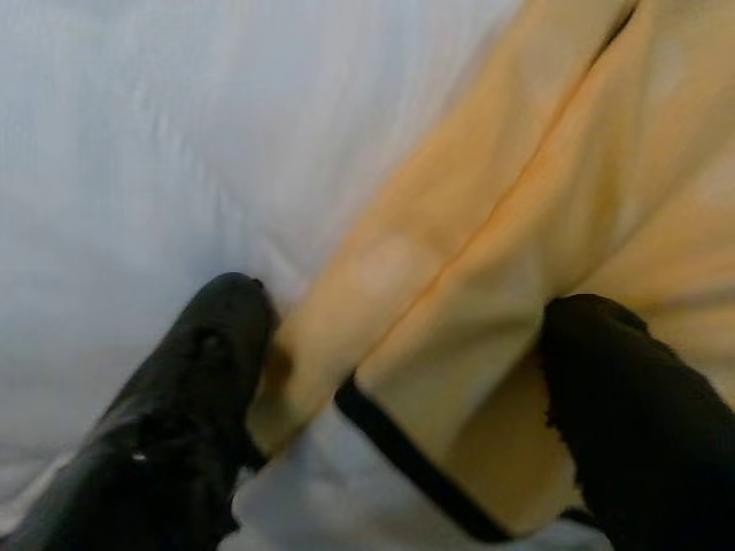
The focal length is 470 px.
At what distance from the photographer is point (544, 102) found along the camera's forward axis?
87mm

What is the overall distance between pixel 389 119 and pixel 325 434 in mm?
65

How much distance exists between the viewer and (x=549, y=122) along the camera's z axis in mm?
87

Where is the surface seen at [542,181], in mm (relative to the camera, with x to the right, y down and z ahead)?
(33, -17, 86)

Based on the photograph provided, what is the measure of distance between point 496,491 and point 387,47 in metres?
0.09

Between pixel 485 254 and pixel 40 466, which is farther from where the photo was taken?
pixel 40 466

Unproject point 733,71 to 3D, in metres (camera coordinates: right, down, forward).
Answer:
(0.068, -0.037, 0.086)

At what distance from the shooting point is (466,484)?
0.10 metres

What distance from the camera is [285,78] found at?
0.09 m

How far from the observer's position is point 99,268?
0.09 metres

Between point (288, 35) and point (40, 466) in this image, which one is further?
point (40, 466)

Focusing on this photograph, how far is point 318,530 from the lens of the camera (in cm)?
10.5

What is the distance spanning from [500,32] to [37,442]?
0.425 feet

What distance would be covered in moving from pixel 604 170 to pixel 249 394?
0.08 m

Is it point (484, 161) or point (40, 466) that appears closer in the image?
point (484, 161)

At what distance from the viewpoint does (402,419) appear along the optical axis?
0.09 m

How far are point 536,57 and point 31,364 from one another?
118 mm

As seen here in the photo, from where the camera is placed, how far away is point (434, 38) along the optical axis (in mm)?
89

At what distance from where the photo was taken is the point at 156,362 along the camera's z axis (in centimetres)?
7.0

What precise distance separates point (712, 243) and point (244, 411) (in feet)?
0.31

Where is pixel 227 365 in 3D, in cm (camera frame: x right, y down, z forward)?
(-2.2, 1.5, 7.4)
